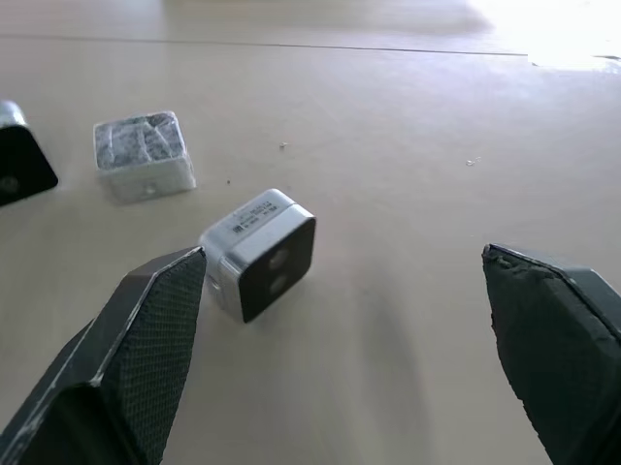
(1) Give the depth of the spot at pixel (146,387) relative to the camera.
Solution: 66 mm.
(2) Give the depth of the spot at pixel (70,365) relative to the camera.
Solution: 58 mm.
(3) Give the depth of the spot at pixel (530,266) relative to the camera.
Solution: 80 mm.
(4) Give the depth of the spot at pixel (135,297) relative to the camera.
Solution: 69 mm.
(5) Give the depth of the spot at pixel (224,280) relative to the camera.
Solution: 140 mm.
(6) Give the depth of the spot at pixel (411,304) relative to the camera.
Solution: 160 mm.
